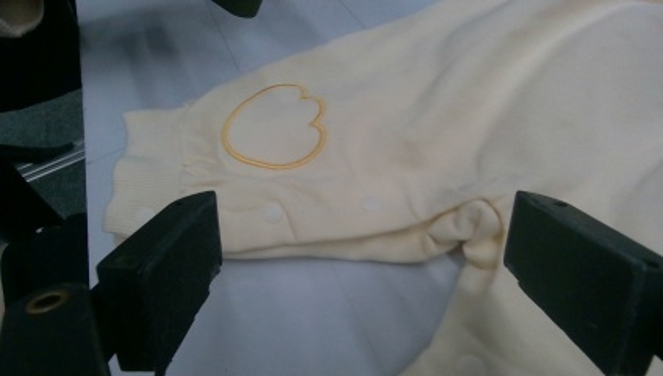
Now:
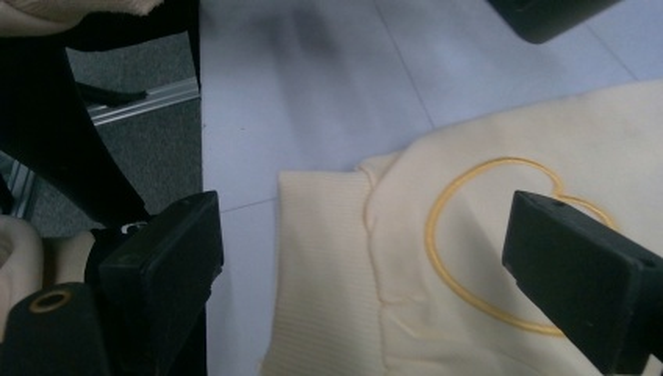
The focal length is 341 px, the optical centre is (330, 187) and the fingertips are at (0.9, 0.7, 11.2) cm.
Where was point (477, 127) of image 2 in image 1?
[249, 76]
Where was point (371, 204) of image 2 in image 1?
[183, 118]
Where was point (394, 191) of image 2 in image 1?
[198, 110]
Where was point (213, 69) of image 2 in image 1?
[90, 73]
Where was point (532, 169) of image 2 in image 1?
[289, 88]
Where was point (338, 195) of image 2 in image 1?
[163, 119]
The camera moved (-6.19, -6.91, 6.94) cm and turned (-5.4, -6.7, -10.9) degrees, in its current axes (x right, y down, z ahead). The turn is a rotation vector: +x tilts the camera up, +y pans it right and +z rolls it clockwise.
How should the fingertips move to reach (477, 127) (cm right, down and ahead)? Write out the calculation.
Same point in image 1: (249, 76)
Lens distortion: small
Corrected for the turn = (249, 76) rotated by (5.4, 6.7, 10.9) degrees = (314, 32)
Disparity in x = 314 - 477 = -163 px
Pixels from centre = 314 - 330 = -16 px
Depth = (focal length * move right - pixels from centre * move ahead) / disparity = (341 * (-6.19) - (-16) * 6.94) / (-163) = (-2110.79 - (-111.04)) / (-163) = -1999.75 / (-163) = 12.3 cm
Right of the camera = (x - centre x) * depth / focal length = (477 - 330) * 12.3 / 341 = 5.3 cm
Down from the camera = (y - centre y) * depth / focal length = (127 - 187) * 12.3 / 341 = -2.2 cm
From the fingertips = (right, down, depth) - fingertips = (5.3, -2.2, 12.3) - (0.9, 0.7, 11.2) = (4.4, -2.9, 1.1) cm
If I closed now, would that point be between the fingertips? no
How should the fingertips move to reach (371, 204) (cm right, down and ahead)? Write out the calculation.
Same point in image 1: (183, 118)
Lens distortion: small
Corrected for the turn = (183, 118) rotated by (5.4, 6.7, 10.9) degrees = (243, 65)
Disparity in y = 65 - 204 = -139 px
Pixels from centre = 65 - 187 = -122 px
Depth = (focal length * move down - pixels from centre * move ahead) / disparity = (341 * (-6.91) - (-122) * 6.94) / (-139) = (-2356.31 - (-846.68)) / (-139) = -1509.63 / (-139) = 10.9 cm
Right of the camera = (x - centre x) * depth / focal length = (371 - 330) * 10.9 / 341 = 1.3 cm
Down from the camera = (y - centre y) * depth / focal length = (204 - 187) * 10.9 / 341 = 0.5 cm
From the fingertips = (right, down, depth) - fingertips = (1.3, 0.5, 10.9) - (0.9, 0.7, 11.2) = (0.4, -0.2, -0.3) cm
If I closed now, would that point be between the fingertips? yes
